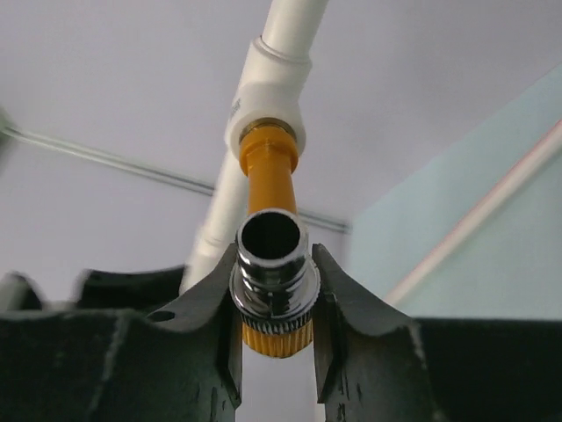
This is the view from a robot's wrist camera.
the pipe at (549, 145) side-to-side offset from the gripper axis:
0.333 m to the right
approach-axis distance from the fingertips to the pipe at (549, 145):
0.253 m
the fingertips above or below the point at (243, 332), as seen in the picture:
above
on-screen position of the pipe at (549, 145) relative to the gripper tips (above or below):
above
